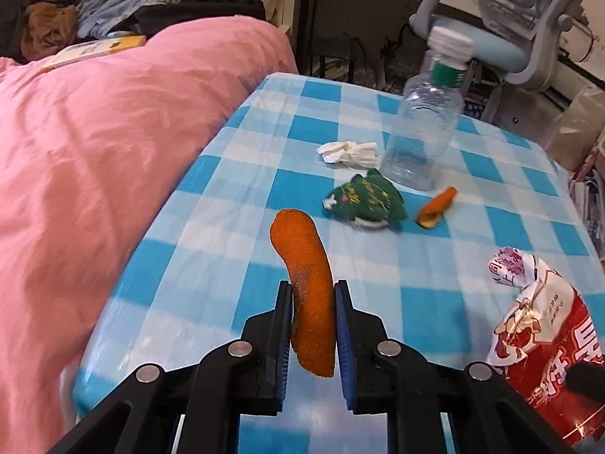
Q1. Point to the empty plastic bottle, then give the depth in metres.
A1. (x=424, y=126), 0.249 metres

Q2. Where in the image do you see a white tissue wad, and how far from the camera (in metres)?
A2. (x=348, y=153), 0.297 metres

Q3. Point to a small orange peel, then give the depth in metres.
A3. (x=436, y=207), 0.263 metres

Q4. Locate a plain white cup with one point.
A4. Plain white cup not found.

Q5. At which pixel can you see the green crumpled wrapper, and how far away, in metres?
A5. (x=367, y=202), 0.242 metres

